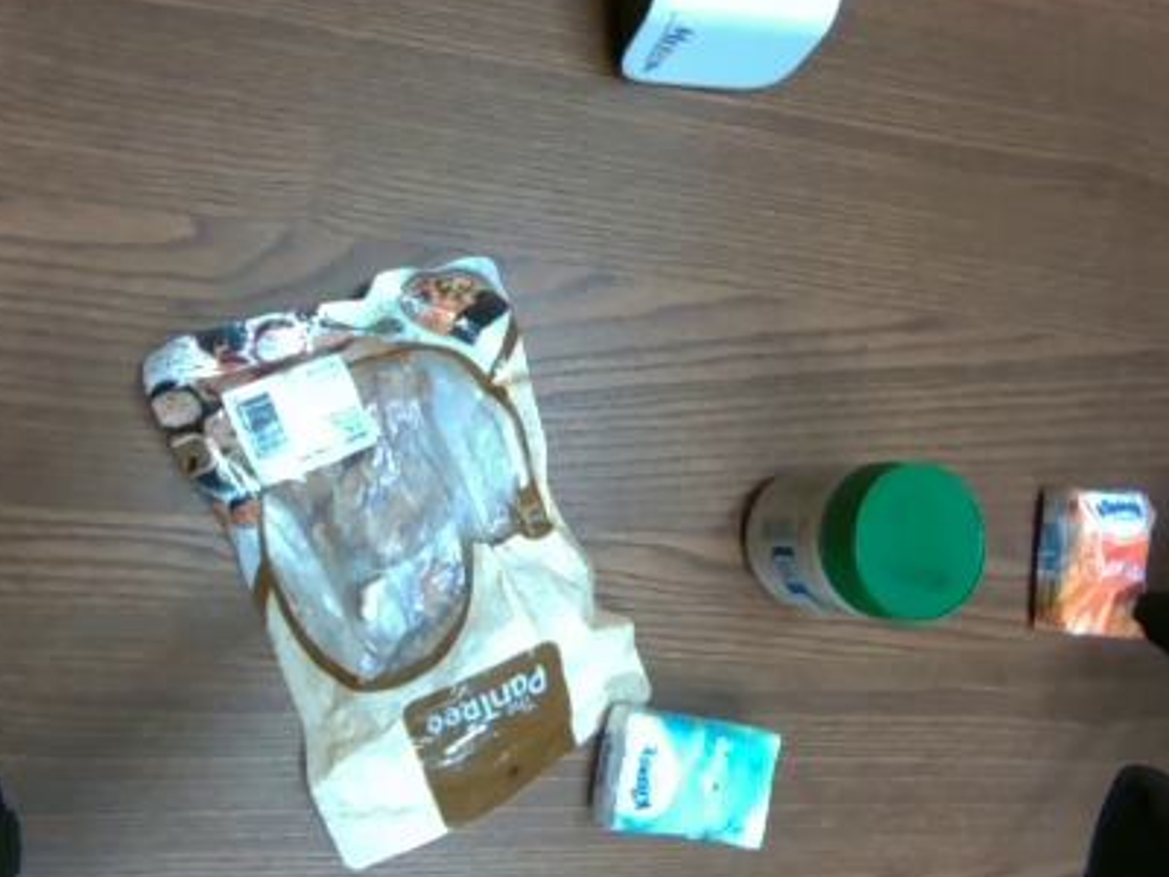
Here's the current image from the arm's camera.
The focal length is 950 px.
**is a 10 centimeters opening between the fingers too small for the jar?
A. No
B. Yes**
A

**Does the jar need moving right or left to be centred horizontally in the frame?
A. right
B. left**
B

